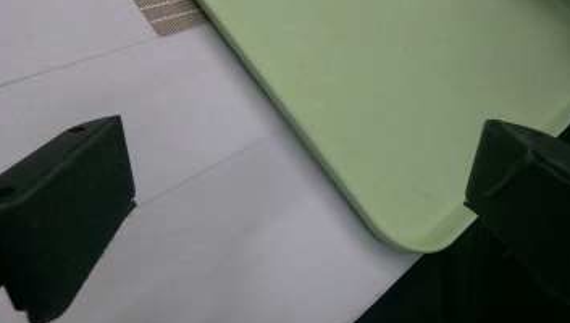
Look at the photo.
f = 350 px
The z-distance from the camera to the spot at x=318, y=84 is 23.2 centimetres.
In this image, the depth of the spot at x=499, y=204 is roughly 8.0 centimetres.
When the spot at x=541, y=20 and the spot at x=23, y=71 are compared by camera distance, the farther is the spot at x=541, y=20.
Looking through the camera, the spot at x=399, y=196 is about 21.3 centimetres away.
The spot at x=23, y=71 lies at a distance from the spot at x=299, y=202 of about 16.3 centimetres.
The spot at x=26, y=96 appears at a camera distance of 17.4 centimetres.
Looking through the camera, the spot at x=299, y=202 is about 19.5 centimetres away.
